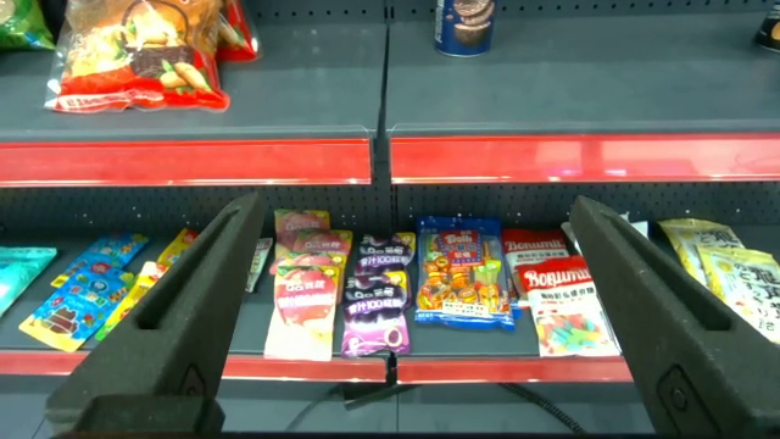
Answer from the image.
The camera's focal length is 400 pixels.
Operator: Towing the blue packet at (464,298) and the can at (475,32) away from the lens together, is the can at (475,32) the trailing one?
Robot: yes
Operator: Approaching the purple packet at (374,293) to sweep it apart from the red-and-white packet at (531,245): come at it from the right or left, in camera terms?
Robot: right
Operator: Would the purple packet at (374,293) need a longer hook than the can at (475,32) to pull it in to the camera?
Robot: yes
